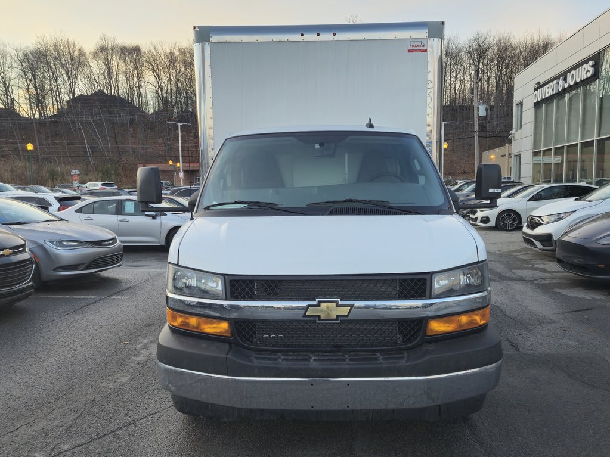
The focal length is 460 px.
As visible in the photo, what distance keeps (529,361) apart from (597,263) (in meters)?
2.99

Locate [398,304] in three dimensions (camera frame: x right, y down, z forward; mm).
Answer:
(501, 411, 2463)

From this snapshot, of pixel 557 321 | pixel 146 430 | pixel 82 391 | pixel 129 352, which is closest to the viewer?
pixel 146 430

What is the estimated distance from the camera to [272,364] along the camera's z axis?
2.43 metres

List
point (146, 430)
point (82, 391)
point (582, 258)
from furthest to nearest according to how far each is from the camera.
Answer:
1. point (582, 258)
2. point (82, 391)
3. point (146, 430)

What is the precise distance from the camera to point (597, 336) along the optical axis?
486 cm

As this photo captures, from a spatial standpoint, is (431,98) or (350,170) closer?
(350,170)

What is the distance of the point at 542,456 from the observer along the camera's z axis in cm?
274

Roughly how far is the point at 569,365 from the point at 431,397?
2442 millimetres

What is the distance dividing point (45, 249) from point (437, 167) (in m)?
6.02

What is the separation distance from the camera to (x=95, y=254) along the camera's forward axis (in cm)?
747

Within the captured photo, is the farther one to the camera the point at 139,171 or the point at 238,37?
the point at 238,37

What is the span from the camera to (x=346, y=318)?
2449 millimetres

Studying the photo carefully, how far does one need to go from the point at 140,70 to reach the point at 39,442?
277ft

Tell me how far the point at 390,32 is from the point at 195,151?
5254 cm

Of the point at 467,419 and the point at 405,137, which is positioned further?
the point at 405,137

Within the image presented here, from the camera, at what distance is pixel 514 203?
1473 centimetres

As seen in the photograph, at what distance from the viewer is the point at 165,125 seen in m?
77.7

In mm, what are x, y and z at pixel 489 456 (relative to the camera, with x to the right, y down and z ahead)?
(1099, 1359, 2726)

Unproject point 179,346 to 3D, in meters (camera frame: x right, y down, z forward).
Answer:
(-0.70, 0.66, 2.55)

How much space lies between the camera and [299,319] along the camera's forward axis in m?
2.46

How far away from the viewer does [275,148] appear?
388 centimetres

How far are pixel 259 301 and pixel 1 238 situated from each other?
459 cm
